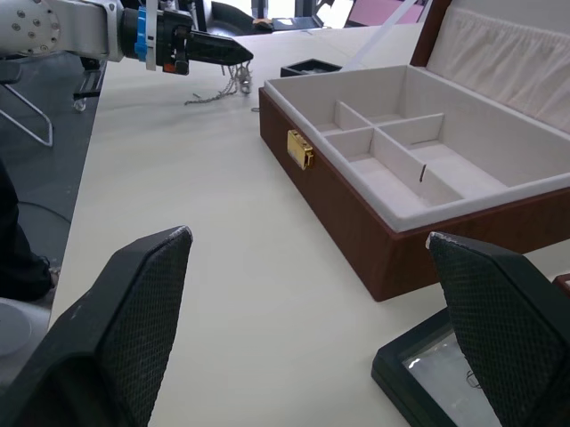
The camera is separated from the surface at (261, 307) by 20 cm.
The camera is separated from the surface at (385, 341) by 18 cm.
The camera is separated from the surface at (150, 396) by 7 cm.
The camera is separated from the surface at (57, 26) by 33 cm.
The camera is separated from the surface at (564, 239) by 23 cm.
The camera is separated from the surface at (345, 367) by 17 cm.
